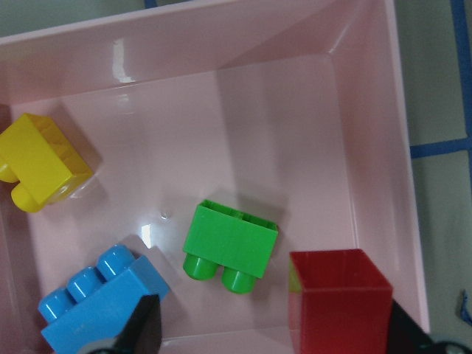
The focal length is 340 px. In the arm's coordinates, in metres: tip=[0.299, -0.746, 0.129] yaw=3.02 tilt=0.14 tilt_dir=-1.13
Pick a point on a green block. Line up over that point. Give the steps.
Green block: at (229, 243)
Going straight down, the gripper lands at: (264, 255)
Offset right in the picture ~ -0.025 m
Offset up in the picture ~ 0.009 m
Picture right, in the arm's axes = (cos(yaw), sin(yaw)) = (cos(3.02), sin(3.02)) = (-0.993, 0.121)
Picture up, in the arm's axes = (-sin(yaw), cos(yaw)) = (-0.121, -0.993)
Move = offset right * picture right + offset up * picture up = -0.025 * (-0.993, 0.121) + 0.009 * (-0.121, -0.993) = (0.024, -0.012) m
Goal = tip + move = (0.299, -0.746) + (0.024, -0.012) = (0.323, -0.758) m
Distance to move = sqrt(0.024**2 + (-0.012)**2) = 0.027 m
Lined up to begin with (within 0.02 m)? 0.027 >= 0.02, so no
